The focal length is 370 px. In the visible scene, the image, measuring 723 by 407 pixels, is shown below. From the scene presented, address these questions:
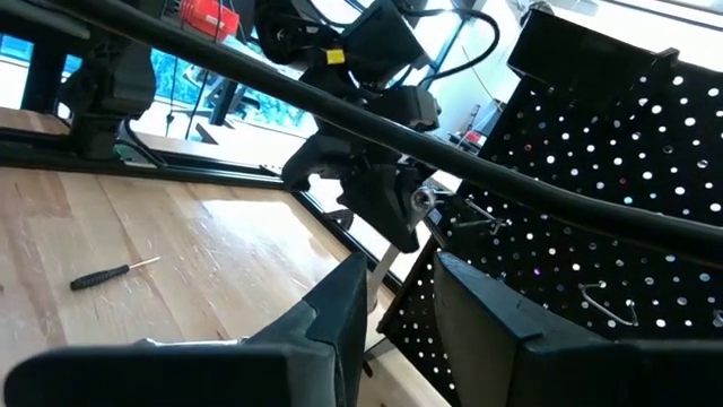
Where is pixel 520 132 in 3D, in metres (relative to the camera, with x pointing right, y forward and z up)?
(0.156, 0.374, 0.073)

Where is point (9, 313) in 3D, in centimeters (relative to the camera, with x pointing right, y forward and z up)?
(-29.5, 29.9, -9.0)

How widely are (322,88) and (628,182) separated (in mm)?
291

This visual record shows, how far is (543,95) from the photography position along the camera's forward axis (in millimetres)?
358

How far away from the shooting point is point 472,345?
76 millimetres

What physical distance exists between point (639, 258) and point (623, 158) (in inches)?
3.52

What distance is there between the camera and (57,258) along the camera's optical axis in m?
0.366

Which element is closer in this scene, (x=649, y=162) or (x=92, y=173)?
(x=649, y=162)

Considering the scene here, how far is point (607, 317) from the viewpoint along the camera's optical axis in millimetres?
335

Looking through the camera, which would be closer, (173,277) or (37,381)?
(37,381)

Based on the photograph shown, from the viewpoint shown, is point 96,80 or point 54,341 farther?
point 96,80

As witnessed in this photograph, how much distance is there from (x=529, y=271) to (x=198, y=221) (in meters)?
0.452

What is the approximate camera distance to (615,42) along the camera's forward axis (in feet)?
0.780

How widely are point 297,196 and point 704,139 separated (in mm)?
657

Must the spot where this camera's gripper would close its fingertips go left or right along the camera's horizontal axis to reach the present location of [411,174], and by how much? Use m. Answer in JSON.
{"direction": "right", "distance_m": 0.030}

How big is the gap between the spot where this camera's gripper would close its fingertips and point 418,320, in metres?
0.375

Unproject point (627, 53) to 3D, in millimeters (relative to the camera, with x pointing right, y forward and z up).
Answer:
(170, 238, 99)

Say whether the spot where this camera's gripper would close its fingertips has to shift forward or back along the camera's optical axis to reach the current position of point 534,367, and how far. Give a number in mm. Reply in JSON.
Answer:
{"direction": "back", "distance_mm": 56}

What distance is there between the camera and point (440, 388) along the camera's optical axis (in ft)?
1.439

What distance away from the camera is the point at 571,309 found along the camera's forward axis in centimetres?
35.4

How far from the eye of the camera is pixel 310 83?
0.351m

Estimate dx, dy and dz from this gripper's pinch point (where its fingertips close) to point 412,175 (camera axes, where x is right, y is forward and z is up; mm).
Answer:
(31, 236, 45)

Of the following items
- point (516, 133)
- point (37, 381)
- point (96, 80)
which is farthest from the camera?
point (96, 80)

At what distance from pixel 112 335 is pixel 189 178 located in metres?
0.353

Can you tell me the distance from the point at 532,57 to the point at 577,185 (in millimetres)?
146

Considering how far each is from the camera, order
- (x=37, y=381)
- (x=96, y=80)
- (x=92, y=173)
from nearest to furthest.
(x=37, y=381) < (x=96, y=80) < (x=92, y=173)

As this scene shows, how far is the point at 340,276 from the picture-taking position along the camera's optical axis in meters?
0.087
